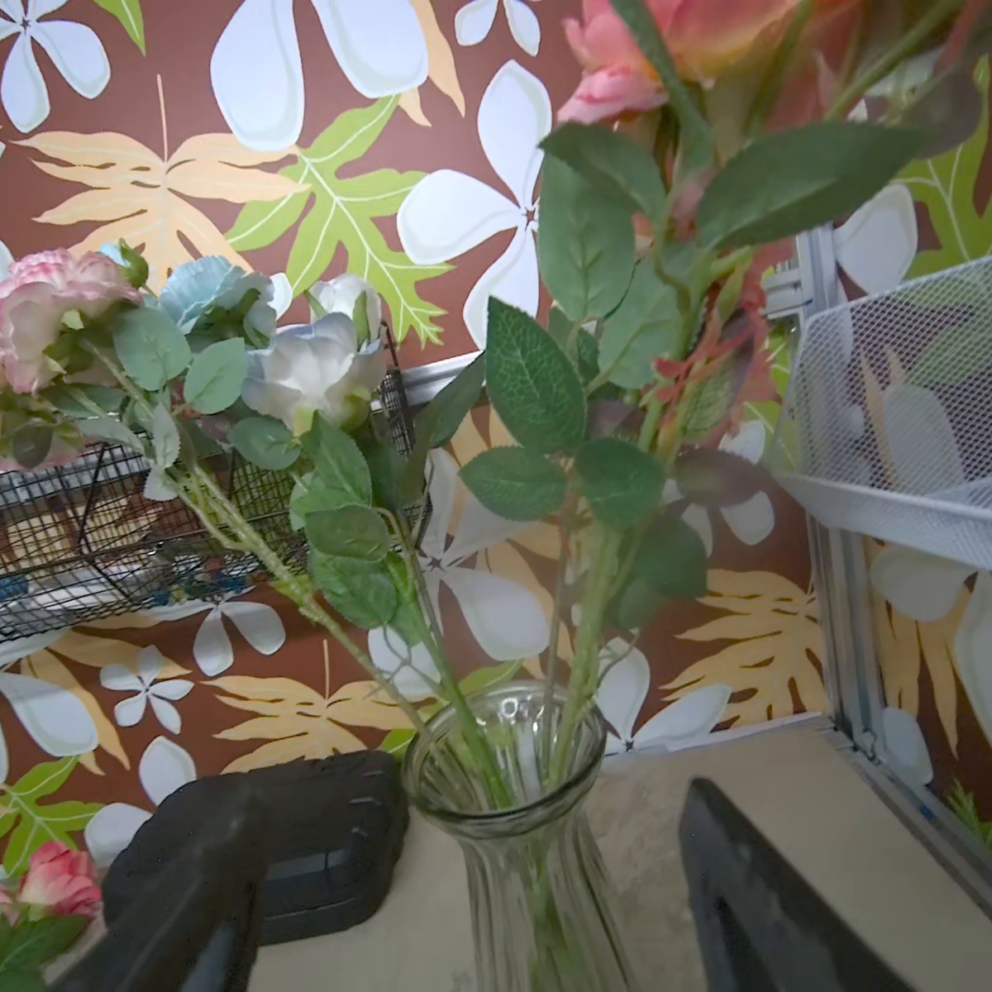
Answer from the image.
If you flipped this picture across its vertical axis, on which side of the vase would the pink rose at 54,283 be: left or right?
right
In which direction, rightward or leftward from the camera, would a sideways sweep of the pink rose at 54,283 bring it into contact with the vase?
rightward
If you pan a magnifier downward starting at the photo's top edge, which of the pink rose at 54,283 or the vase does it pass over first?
the pink rose
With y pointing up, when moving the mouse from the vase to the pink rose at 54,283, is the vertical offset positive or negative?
positive
